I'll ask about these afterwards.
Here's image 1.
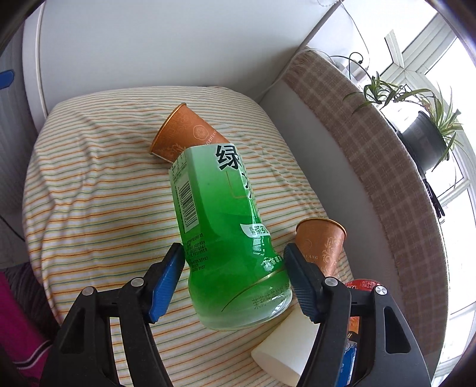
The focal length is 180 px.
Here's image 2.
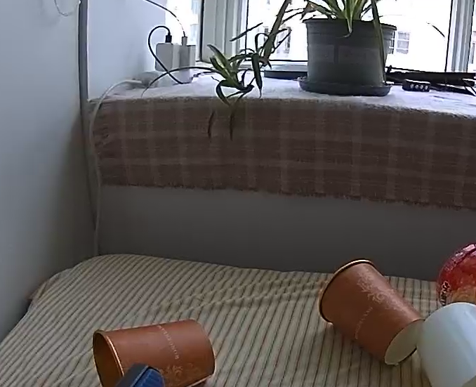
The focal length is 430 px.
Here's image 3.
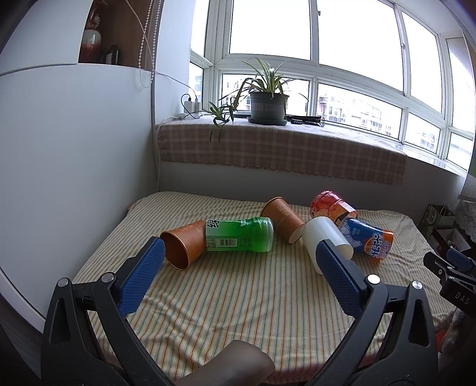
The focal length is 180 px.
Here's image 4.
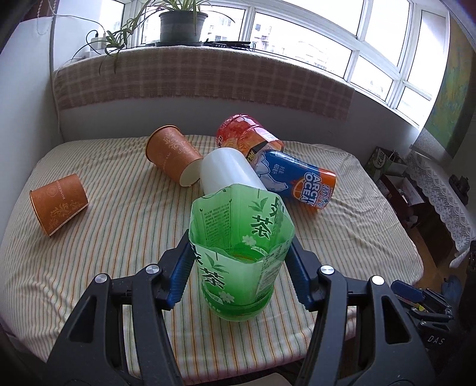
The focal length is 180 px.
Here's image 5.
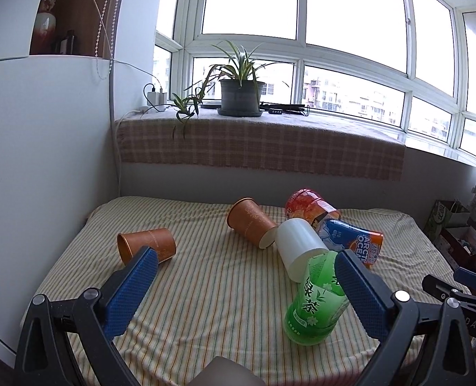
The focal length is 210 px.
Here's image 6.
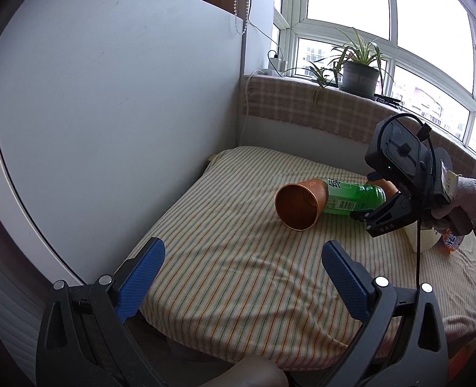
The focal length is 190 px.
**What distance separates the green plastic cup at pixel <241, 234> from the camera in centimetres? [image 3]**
29.9 centimetres

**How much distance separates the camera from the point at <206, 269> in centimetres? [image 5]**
33.0 centimetres

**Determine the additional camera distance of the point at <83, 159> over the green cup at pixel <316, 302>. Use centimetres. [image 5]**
27.3 centimetres

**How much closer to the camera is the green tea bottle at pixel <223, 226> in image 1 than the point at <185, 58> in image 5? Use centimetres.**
96.1 centimetres

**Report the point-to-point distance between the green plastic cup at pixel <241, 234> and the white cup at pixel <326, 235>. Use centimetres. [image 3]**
14.4 centimetres

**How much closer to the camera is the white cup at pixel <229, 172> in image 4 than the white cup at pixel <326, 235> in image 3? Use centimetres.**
7.1 centimetres

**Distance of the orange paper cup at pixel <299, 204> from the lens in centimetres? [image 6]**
30.0 centimetres

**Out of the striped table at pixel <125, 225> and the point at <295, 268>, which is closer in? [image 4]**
the point at <295, 268>

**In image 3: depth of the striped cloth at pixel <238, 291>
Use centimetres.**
24.7 centimetres

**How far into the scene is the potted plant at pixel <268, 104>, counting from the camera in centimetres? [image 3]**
57.0 centimetres

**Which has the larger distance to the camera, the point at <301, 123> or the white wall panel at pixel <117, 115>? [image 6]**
the point at <301, 123>

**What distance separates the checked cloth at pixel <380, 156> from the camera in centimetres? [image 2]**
54.3 centimetres

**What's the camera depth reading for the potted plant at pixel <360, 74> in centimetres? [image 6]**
42.8 centimetres

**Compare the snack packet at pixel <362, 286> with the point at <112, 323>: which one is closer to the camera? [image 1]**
the point at <112, 323>

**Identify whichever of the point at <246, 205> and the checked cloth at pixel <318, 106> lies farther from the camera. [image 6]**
the checked cloth at pixel <318, 106>

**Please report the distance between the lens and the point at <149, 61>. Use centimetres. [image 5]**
66.8 centimetres

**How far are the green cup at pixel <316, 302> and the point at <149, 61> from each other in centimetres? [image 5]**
89.7 centimetres

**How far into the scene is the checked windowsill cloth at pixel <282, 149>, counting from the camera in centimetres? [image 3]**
53.3 centimetres

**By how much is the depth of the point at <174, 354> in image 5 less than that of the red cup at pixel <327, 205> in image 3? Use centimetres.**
17.0 centimetres

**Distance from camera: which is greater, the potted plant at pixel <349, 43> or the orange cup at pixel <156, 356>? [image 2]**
the potted plant

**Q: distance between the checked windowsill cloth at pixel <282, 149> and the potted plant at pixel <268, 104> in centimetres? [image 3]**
17.3 centimetres

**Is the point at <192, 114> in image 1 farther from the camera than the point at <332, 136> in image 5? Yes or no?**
no

